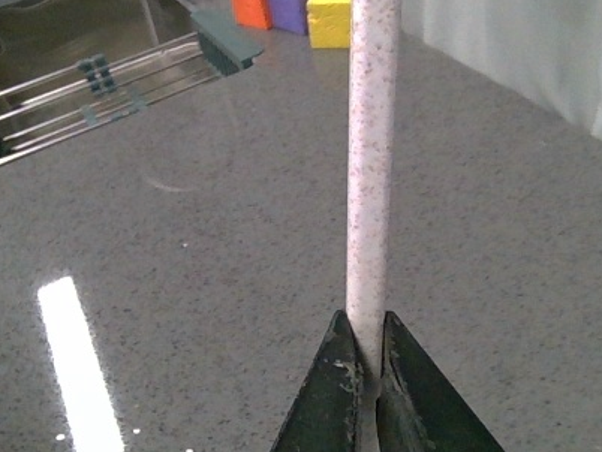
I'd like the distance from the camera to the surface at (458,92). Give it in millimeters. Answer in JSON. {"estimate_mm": 625}
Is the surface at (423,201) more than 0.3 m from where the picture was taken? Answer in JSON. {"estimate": true}
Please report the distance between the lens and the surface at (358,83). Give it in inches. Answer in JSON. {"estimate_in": 3.2}
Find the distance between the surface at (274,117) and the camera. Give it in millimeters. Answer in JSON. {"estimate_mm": 646}
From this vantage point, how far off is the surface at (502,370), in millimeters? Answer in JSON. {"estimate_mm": 383}
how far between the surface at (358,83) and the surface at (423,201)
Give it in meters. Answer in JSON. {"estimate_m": 0.441}
